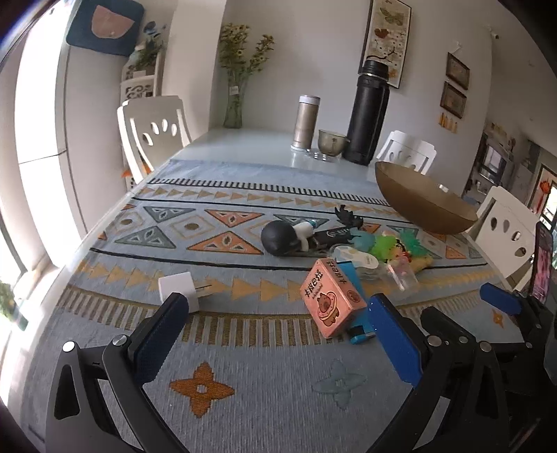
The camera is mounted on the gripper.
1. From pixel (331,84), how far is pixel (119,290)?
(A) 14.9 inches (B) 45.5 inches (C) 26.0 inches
B
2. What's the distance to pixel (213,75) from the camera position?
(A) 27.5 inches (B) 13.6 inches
A
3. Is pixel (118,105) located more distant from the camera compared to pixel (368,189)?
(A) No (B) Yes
B
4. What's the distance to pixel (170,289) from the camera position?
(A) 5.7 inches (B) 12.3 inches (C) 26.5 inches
A
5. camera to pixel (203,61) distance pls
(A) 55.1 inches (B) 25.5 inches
B
